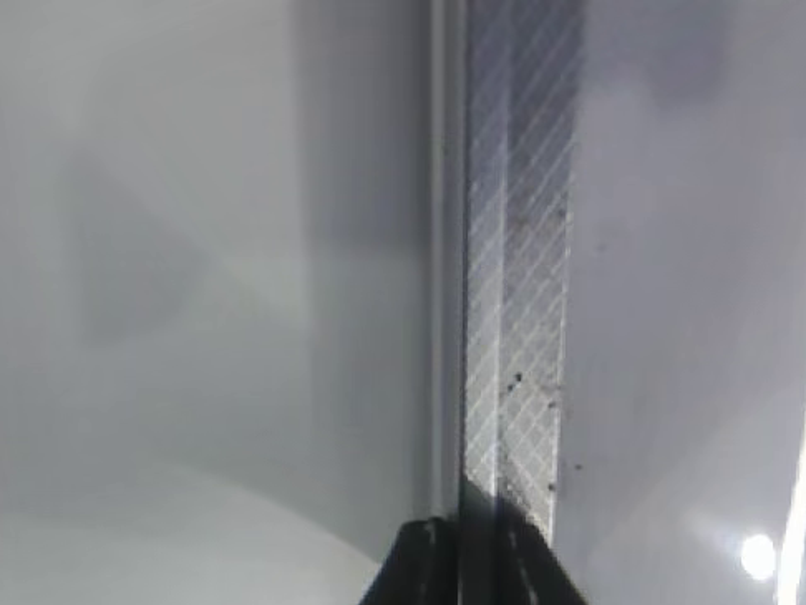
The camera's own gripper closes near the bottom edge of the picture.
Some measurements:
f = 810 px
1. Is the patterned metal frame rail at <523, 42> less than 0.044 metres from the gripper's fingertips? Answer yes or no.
no
